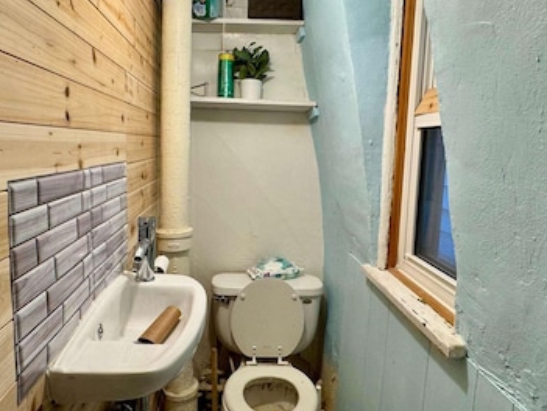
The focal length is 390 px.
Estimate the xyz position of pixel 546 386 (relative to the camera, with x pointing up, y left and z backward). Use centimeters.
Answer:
(-31, -47, -70)

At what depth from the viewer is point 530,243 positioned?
0.71m

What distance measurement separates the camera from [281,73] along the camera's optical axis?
2052 mm

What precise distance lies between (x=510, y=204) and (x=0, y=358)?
0.92 metres

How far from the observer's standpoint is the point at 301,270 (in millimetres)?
2133

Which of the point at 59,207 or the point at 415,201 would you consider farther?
the point at 415,201

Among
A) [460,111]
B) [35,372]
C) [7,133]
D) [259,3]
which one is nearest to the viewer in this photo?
[7,133]

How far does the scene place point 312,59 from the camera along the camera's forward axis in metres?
1.86

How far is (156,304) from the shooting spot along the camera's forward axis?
126 centimetres

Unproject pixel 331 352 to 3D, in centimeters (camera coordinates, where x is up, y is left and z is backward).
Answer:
(-72, -28, -194)

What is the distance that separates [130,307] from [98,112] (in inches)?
24.9

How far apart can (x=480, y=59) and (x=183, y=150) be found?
48.3 inches

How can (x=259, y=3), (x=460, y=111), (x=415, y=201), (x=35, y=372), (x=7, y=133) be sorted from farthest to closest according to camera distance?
(x=259, y=3) > (x=415, y=201) > (x=460, y=111) > (x=35, y=372) > (x=7, y=133)

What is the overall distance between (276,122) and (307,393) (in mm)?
1311

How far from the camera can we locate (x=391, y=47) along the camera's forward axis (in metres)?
1.44

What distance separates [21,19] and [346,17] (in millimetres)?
1110

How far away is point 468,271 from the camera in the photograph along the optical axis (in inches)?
36.2

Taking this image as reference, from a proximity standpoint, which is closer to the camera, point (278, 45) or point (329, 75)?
point (329, 75)

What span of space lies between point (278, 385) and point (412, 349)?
912 millimetres

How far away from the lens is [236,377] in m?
1.76

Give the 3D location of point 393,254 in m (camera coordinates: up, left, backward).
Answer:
(-0.18, -0.45, -1.50)

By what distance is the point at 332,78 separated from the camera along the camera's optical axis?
64.1 inches

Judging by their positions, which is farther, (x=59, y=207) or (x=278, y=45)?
(x=278, y=45)
